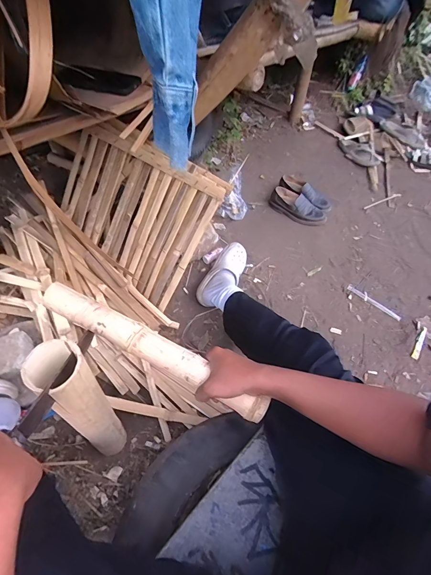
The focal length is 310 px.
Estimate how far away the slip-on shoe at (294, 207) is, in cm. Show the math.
Edge pixels: (271, 193), (324, 222)
Real size parallel to the image plane ≈ 27.9 cm
Size in the image = sqrt((324 - 271)^2 + (222 - 193)^2) = 60 px
Depth = focal length * real size / size in the image = 310 * 27.9 / 60 = 144.2 cm
